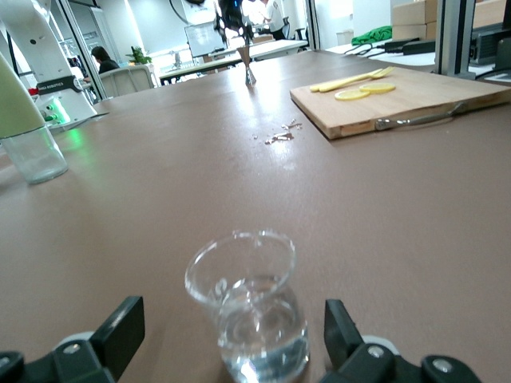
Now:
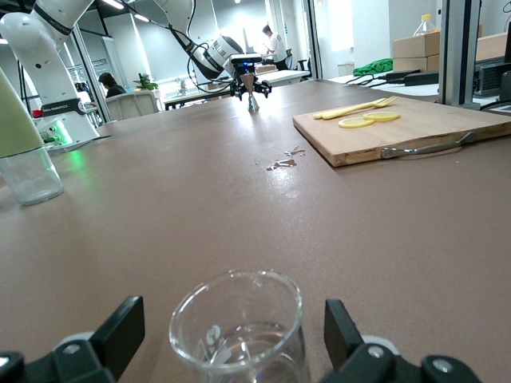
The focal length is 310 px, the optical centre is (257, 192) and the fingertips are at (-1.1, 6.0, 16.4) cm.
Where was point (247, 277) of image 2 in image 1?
[248, 237]
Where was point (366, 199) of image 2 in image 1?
[359, 169]
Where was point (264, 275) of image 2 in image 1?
[264, 236]
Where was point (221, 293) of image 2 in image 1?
[227, 252]
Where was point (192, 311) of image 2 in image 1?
[203, 266]
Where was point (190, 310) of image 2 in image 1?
[201, 265]
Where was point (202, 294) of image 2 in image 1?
[211, 251]
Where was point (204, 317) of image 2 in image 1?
[213, 272]
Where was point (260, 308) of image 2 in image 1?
[261, 264]
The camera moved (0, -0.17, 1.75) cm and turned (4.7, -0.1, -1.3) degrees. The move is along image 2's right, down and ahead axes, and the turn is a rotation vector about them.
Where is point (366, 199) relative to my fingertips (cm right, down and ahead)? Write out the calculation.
In image 1: (359, 169)
Lens distortion: small
With the camera's turn undone = (359, 169) rotated by (-4.7, 0.1, 1.3) degrees = (360, 197)
Parallax in x = 360 - 366 = -6 px, too small to triangulate
Depth ≈ 29.6 cm
Right of the camera = (x - centre x) · depth / focal length = (366 - 257) · 29.6 / 310 = 10.4 cm
Down from the camera = (y - centre y) · depth / focal length = (199 - 192) · 29.6 / 310 = 0.7 cm
From the fingertips = (right, down, depth) - fingertips = (10.4, 0.7, 29.6) - (-1.1, 6.0, 16.4) = (11.5, -5.3, 13.2) cm
Is that point where the fingertips would close? no
